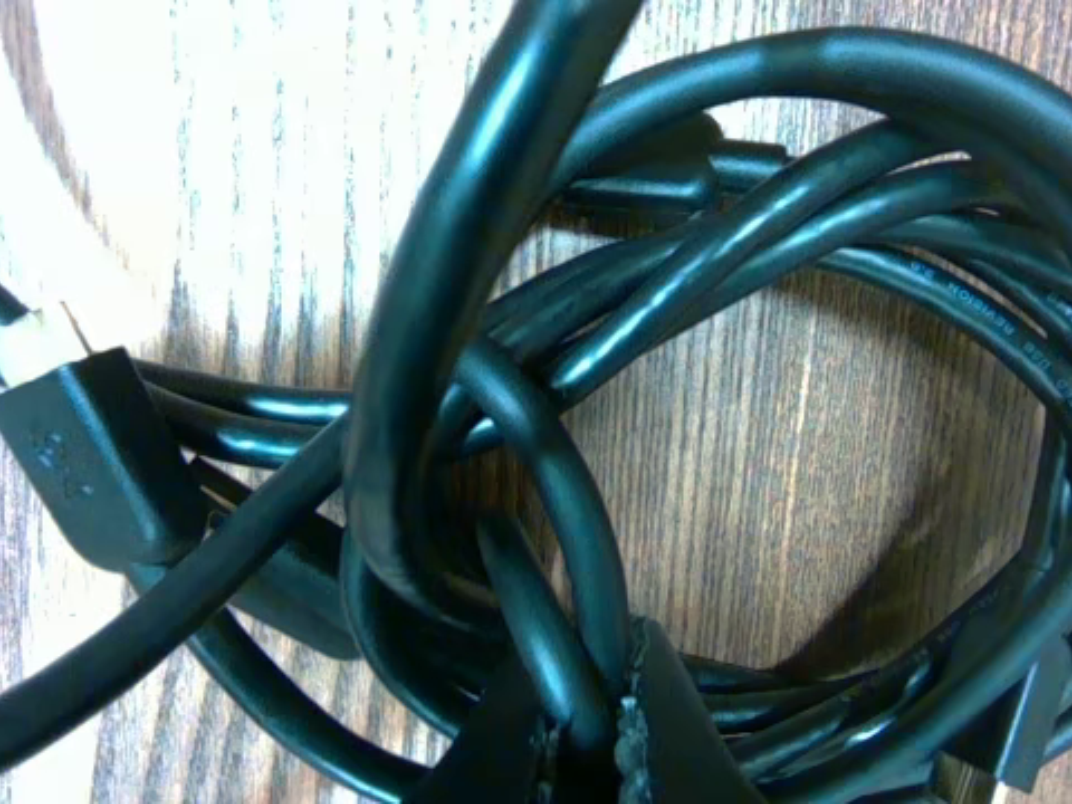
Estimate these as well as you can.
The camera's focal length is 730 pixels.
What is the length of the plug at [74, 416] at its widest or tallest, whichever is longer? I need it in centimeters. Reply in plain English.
I'd guess 3.1cm.
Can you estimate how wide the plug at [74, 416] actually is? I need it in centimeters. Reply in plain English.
Probably around 1.7cm.
